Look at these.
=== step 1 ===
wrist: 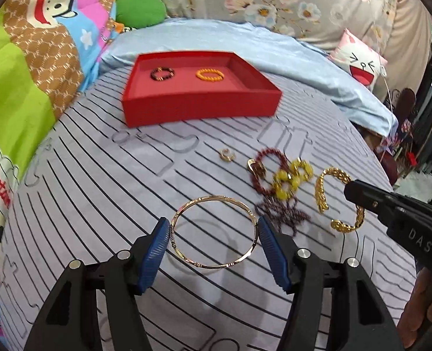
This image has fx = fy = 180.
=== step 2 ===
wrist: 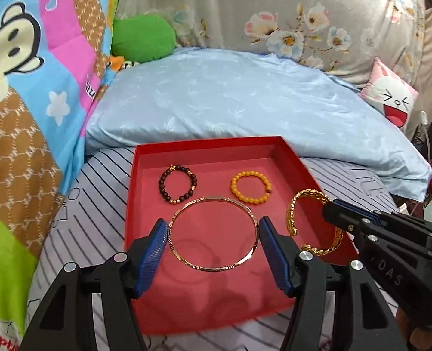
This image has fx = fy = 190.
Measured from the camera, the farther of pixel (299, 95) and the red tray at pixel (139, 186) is pixel (299, 95).
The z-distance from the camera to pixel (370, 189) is 29.8 centimetres.
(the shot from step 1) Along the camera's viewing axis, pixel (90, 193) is 16.6 centimetres out.
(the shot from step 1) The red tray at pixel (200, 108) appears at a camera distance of 24.0 centimetres.
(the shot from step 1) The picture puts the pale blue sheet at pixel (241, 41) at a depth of 55.7 centimetres.
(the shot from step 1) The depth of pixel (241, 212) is 18.2 centimetres.
